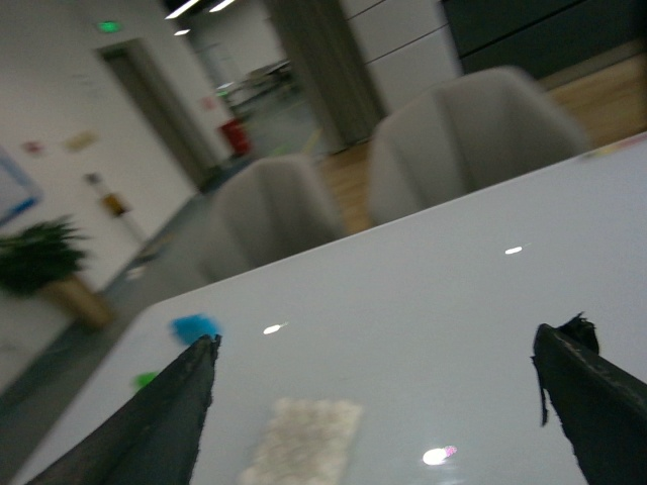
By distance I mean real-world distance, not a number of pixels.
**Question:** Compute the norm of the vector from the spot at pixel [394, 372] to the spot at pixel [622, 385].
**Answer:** about 0.490 m

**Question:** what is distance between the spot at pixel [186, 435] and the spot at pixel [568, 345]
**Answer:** about 0.084 m

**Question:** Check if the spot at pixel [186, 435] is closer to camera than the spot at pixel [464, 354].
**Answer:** yes

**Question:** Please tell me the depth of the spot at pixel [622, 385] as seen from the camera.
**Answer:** about 0.075 m

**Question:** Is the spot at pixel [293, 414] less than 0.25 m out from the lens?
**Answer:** no

